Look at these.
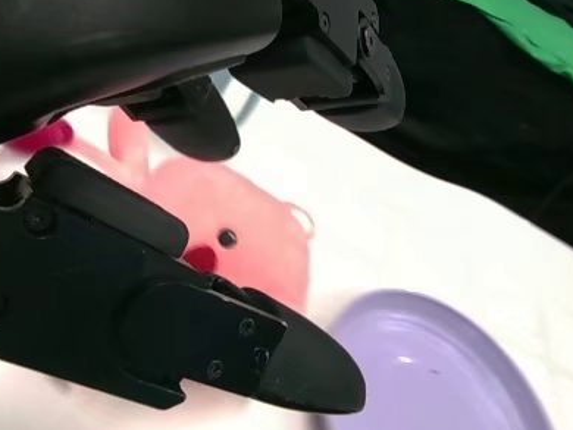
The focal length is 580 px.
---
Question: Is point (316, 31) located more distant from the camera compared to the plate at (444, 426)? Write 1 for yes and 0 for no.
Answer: 0

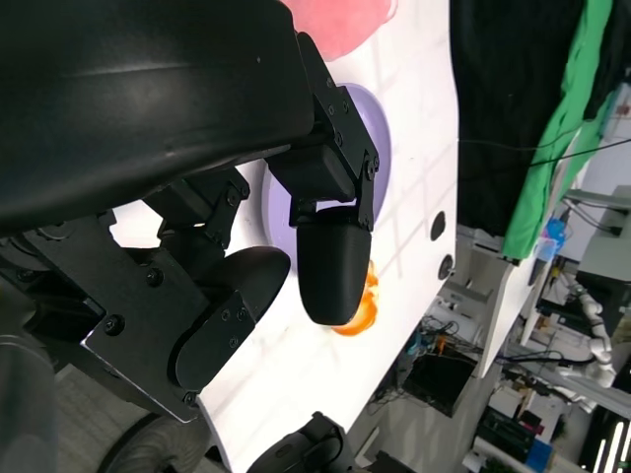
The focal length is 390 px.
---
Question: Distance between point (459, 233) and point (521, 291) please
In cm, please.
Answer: About 51.7 centimeters.

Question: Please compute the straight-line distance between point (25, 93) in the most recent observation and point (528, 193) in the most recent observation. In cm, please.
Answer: 104.1 centimeters or so.

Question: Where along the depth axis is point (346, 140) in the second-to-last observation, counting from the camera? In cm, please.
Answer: Looks like 60.2 centimeters.

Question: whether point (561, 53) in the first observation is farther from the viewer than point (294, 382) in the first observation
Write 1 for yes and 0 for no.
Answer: 1

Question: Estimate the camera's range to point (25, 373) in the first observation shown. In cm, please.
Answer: Looks like 29.7 centimeters.

